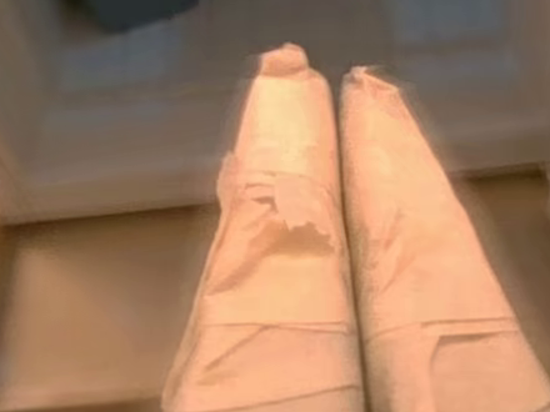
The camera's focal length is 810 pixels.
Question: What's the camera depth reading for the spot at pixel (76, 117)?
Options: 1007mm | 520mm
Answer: 520mm

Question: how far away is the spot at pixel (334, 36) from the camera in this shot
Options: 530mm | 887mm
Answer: 530mm

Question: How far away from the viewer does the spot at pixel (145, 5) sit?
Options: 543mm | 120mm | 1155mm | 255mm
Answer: 543mm

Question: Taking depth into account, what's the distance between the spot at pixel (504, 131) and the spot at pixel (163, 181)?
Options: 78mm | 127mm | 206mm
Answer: 206mm

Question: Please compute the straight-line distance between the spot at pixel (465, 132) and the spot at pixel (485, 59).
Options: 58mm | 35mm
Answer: 58mm

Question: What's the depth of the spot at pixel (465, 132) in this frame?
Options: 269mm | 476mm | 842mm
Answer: 476mm

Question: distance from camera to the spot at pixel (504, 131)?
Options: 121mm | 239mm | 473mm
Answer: 473mm

